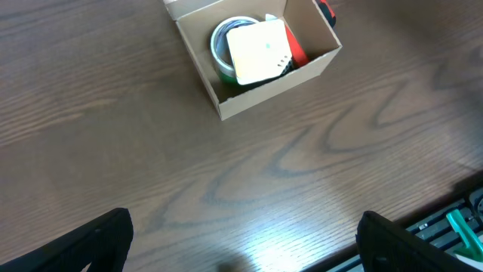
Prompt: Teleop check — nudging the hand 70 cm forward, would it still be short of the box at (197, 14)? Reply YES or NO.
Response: NO

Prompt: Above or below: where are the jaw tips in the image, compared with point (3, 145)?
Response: below

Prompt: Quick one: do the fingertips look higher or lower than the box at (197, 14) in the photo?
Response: lower

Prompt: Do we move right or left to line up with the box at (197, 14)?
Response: left

